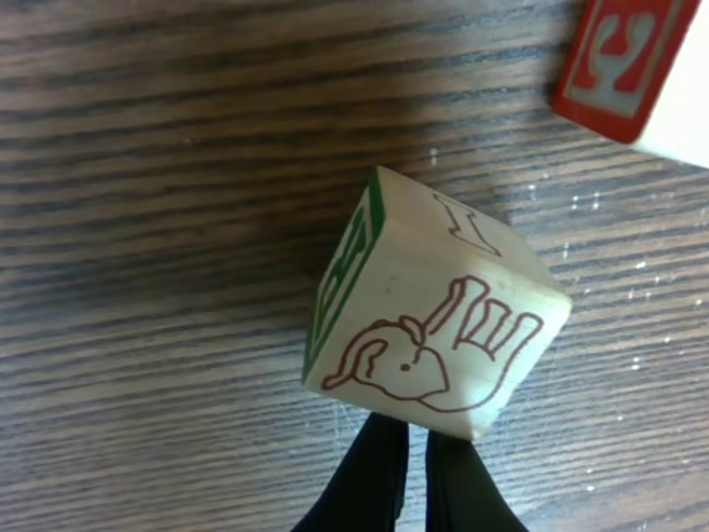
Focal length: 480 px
Point (102, 173) lies at roughly 8.8 cm from the camera.
Point (466, 209) lies at roughly 8.6 cm from the camera.
Point (383, 30) lies at roughly 7.7 cm from the camera.
Point (310, 169) lies at roughly 8.7 cm from the camera.
Point (36, 234) lies at roughly 9.3 cm from the camera.
Point (631, 220) lies at roughly 9.1 cm from the camera.
The 3D distance between point (383, 30) and point (102, 173) comes to 5.4 cm.
Looking through the camera, point (79, 316) is about 10.1 cm away.
